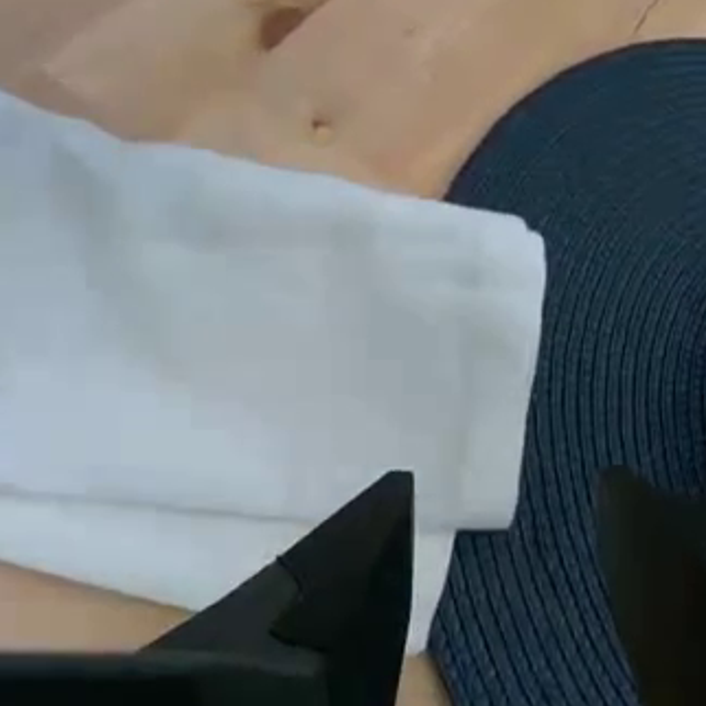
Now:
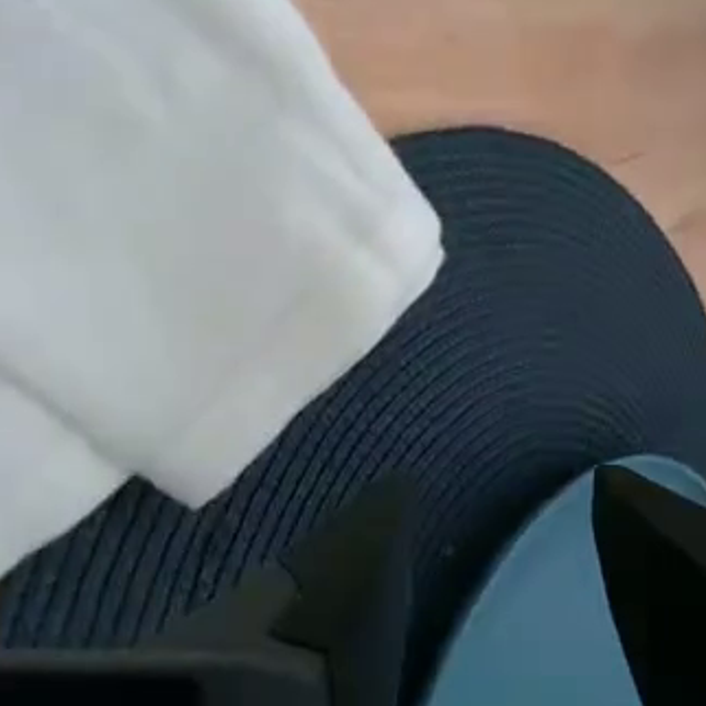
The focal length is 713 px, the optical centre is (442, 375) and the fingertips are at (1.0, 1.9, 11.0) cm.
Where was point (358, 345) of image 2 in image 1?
[523, 356]
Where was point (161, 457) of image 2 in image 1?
[461, 508]
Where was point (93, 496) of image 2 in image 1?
[442, 560]
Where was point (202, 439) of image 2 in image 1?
[473, 479]
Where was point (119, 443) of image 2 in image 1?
[430, 517]
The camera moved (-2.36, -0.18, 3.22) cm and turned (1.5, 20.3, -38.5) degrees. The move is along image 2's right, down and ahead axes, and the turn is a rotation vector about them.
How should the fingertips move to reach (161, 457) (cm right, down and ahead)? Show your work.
In image 1: (461, 508)
Lens distortion: small
With the camera's turn undone = (461, 508) rotated by (-1.5, -20.3, 38.5) degrees = (115, 431)
Parallax in x = 115 - 161 = -46 px
Pixels from centre = 115 - 442 = -327 px
Depth = (focal length * move right - pixels from centre * move ahead) / parallax = (713 * (-2.36) - (-327) * 3.22) / (-46) = (-1682.68 - (-1052.94)) / (-46) = -629.74 / (-46) = 13.7 cm
Right of the camera = (x - centre x) * depth / focal length = (161 - 442) * 13.7 / 713 = -5.4 cm
Down from the camera = (y - centre y) * depth / focal length = (457 - 375) * 13.7 / 713 = 1.6 cm
From the fingertips = (right, down, depth) - fingertips = (-5.4, 1.6, 13.7) - (1.0, 1.9, 11.0) = (-6.4, -0.3, 2.7) cm
Would the fingertips close on that exact spot? no
